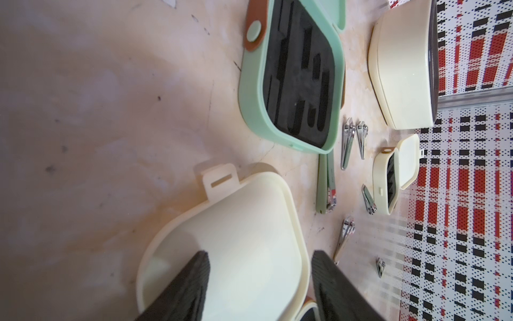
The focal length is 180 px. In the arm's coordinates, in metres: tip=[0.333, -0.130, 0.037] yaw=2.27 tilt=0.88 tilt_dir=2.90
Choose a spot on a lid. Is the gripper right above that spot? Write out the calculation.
Lid: pixel (244, 226)
Spot straight below the gripper: (230, 244)
Offset right in the image ~ 0.012 m
Offset up in the image ~ 0.008 m
Image right, in the arm's axes = (cos(yaw), sin(yaw)) = (cos(2.27), sin(2.27)) = (-0.644, 0.765)
Image up, in the arm's axes = (-sin(yaw), cos(yaw)) = (-0.765, -0.644)
Move = offset right * image right + offset up * image up = 0.012 * (-0.644, 0.765) + 0.008 * (-0.765, -0.644) = (-0.014, 0.004) m
Goal = tip + move = (0.333, -0.130) + (-0.014, 0.004) = (0.319, -0.126) m
Length of the move = sqrt((-0.014)**2 + 0.004**2) = 0.015 m
Lined up (within 0.02 m)? 0.015 < 0.02, so yes
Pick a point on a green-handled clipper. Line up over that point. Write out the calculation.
Green-handled clipper: pixel (326, 192)
Spot straight below the gripper: (230, 244)
Offset right in the image ~ 0.110 m
Offset up in the image ~ 0.019 m
Image right, in the arm's axes = (cos(yaw), sin(yaw)) = (cos(2.27), sin(2.27)) = (-0.644, 0.765)
Image up, in the arm's axes = (-sin(yaw), cos(yaw)) = (-0.765, -0.644)
Move = offset right * image right + offset up * image up = 0.110 * (-0.644, 0.765) + 0.019 * (-0.765, -0.644) = (-0.085, 0.072) m
Goal = tip + move = (0.333, -0.130) + (-0.085, 0.072) = (0.248, -0.058) m
Length of the move = sqrt((-0.085)**2 + 0.072**2) = 0.111 m
Lined up to begin with (within 0.02 m)? 0.111 >= 0.02, so no
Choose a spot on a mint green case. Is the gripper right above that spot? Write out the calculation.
Mint green case: pixel (326, 14)
Spot straight below the gripper: (230, 244)
Offset right in the image ~ 0.082 m
Offset up in the image ~ 0.165 m
Image right, in the arm's axes = (cos(yaw), sin(yaw)) = (cos(2.27), sin(2.27)) = (-0.644, 0.765)
Image up, in the arm's axes = (-sin(yaw), cos(yaw)) = (-0.765, -0.644)
Move = offset right * image right + offset up * image up = 0.082 * (-0.644, 0.765) + 0.165 * (-0.765, -0.644) = (-0.179, -0.044) m
Goal = tip + move = (0.333, -0.130) + (-0.179, -0.044) = (0.154, -0.174) m
Length of the move = sqrt((-0.179)**2 + (-0.044)**2) = 0.184 m
Lined up (within 0.02 m)? 0.184 >= 0.02, so no
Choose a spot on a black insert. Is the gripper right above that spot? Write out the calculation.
Black insert: pixel (300, 64)
Spot straight below the gripper: (230, 244)
Offset right in the image ~ 0.057 m
Offset up in the image ~ 0.121 m
Image right, in the arm's axes = (cos(yaw), sin(yaw)) = (cos(2.27), sin(2.27)) = (-0.644, 0.765)
Image up, in the arm's axes = (-sin(yaw), cos(yaw)) = (-0.765, -0.644)
Move = offset right * image right + offset up * image up = 0.057 * (-0.644, 0.765) + 0.121 * (-0.765, -0.644) = (-0.129, -0.034) m
Goal = tip + move = (0.333, -0.130) + (-0.129, -0.034) = (0.204, -0.164) m
Length of the move = sqrt((-0.129)**2 + (-0.034)**2) = 0.133 m
Lined up (within 0.02 m)? 0.133 >= 0.02, so no
